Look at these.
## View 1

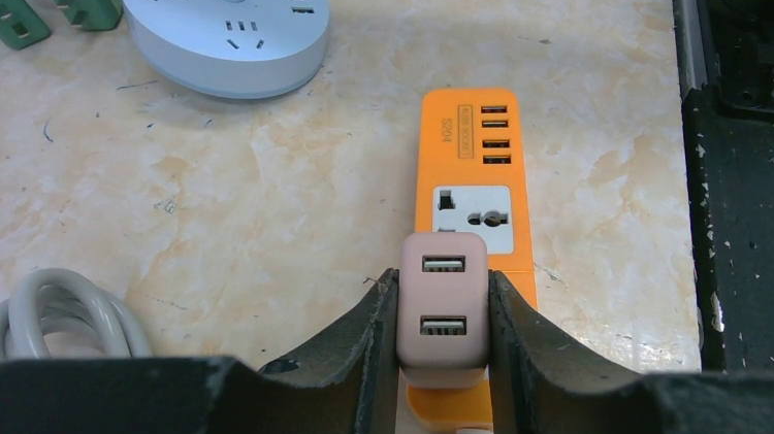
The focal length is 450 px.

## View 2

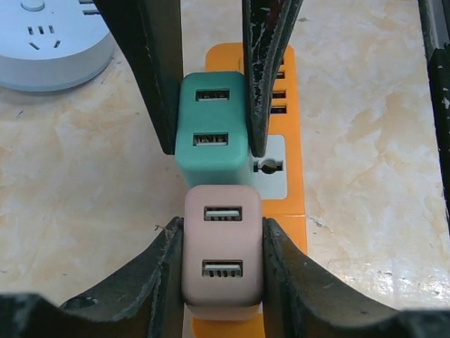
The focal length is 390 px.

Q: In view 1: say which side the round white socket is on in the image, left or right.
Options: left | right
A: left
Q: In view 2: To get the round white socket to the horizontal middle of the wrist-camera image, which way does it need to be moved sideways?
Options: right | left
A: right
